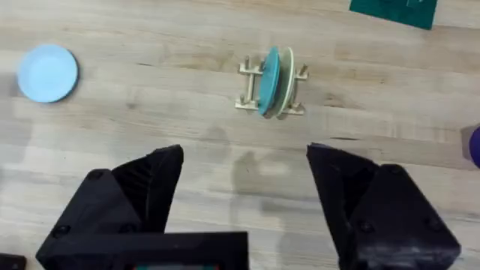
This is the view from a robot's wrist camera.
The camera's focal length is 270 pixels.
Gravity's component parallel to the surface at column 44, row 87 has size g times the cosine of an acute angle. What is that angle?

88 degrees

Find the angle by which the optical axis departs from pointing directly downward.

6 degrees

